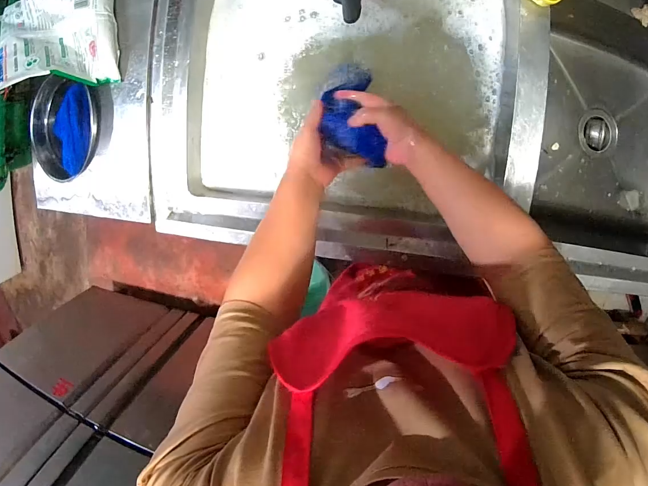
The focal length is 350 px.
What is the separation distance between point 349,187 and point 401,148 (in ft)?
0.539

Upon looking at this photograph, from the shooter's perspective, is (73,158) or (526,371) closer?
(526,371)

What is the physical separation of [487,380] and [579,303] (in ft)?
0.393

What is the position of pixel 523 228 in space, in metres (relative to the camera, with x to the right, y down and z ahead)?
(0.210, -0.014, 0.326)

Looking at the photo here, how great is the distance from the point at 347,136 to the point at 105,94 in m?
0.442

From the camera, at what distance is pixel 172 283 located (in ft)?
4.825

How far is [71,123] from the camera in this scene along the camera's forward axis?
46.2 cm

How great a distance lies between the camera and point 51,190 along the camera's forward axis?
0.609 m

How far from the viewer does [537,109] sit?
1.324 ft

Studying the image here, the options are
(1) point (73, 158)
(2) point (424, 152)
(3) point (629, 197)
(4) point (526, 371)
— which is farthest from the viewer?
(3) point (629, 197)

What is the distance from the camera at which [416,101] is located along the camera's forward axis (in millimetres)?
543

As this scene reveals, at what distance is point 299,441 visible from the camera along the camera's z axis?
0.203 metres

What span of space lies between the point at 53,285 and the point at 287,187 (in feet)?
6.339

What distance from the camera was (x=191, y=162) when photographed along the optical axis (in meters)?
0.568

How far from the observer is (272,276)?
0.369 metres

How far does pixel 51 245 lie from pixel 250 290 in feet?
6.293

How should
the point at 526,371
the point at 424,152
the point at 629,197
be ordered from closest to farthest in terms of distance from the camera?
the point at 526,371
the point at 424,152
the point at 629,197

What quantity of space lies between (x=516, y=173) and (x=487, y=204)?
0.142 meters

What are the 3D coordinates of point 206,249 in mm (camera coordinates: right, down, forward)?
(-481, 26, 1376)

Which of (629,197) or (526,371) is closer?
(526,371)

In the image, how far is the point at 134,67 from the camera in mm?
471

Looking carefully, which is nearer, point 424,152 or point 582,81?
point 424,152

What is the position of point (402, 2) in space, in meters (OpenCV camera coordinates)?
(0.125, -0.392, 0.462)
